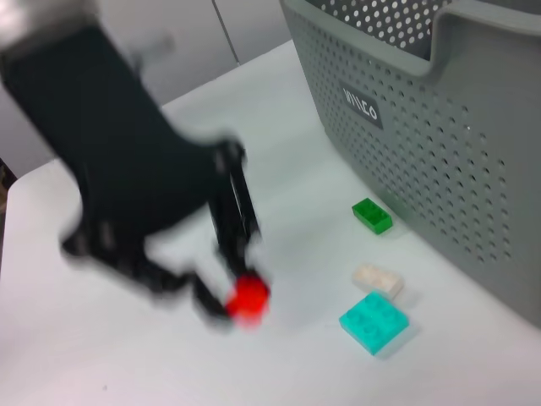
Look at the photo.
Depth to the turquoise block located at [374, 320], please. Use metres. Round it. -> 0.32 m
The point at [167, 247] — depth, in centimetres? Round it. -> 47 cm
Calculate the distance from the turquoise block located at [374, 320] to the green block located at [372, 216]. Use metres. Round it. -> 0.09 m
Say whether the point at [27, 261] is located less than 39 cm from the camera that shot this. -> No
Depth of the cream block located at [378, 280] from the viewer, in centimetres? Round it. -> 35 cm
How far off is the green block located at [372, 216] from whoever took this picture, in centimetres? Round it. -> 39 cm
